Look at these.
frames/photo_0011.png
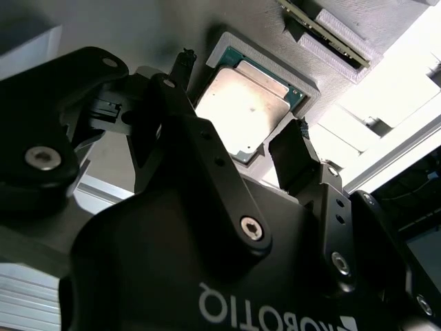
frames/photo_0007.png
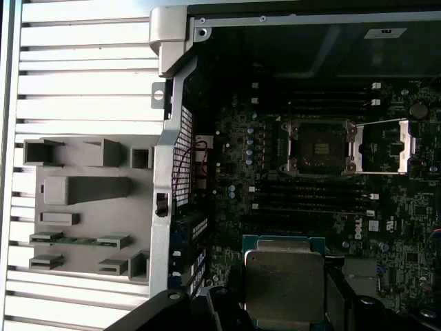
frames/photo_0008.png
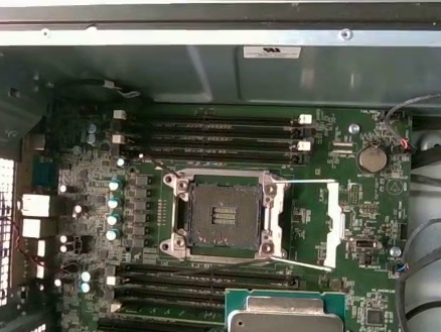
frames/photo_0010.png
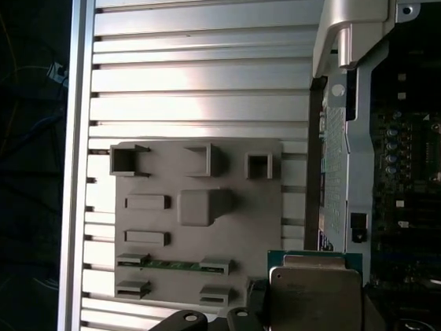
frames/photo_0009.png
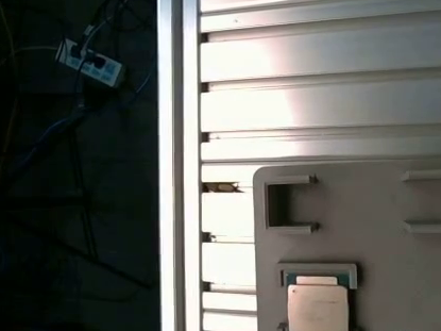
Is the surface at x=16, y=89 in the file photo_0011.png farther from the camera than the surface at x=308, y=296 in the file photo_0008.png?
Nope.
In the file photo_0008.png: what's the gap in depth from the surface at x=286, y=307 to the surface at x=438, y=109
Roughly 158 millimeters.
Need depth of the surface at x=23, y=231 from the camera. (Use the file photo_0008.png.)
Roughly 303 millimeters.
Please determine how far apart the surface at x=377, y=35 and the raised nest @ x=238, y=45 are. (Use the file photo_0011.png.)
Roughly 67 millimeters.
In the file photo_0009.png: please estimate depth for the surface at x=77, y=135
Roughly 1495 millimeters.
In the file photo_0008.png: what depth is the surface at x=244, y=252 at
Roughly 313 millimeters.
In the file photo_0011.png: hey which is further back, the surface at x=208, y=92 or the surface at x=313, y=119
The surface at x=313, y=119.
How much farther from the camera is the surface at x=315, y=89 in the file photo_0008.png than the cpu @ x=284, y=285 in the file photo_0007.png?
134 millimeters.
